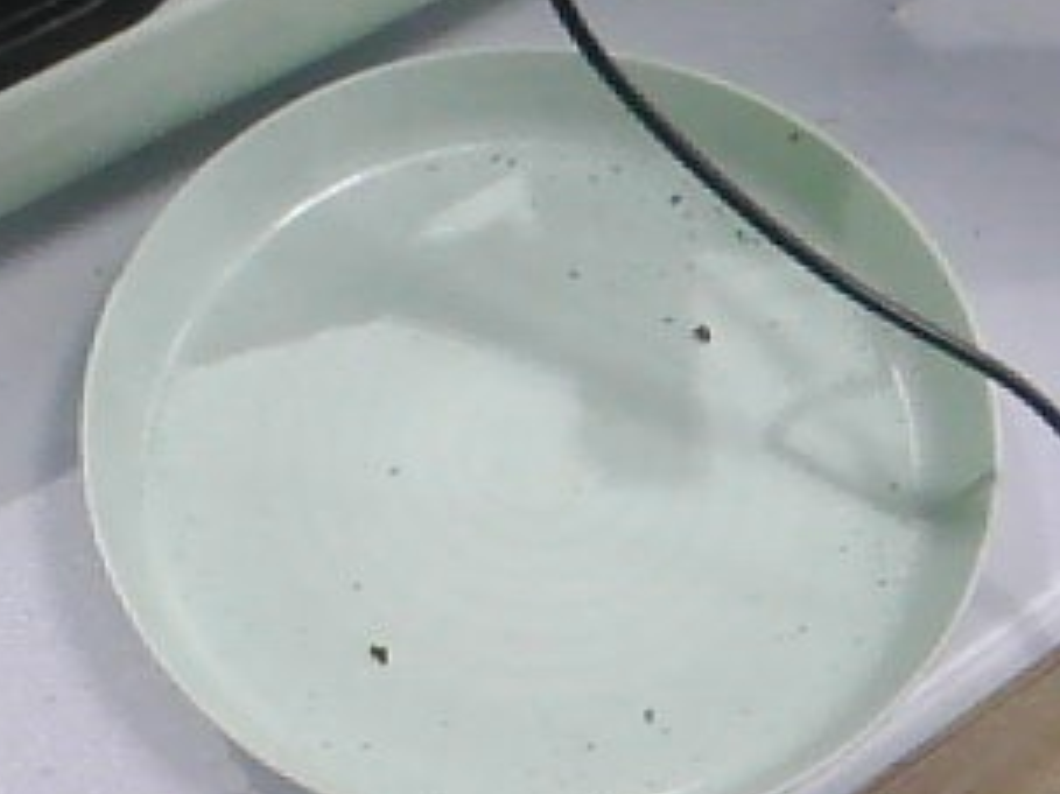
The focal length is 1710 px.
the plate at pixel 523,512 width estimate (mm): 180
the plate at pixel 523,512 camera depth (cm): 35.7
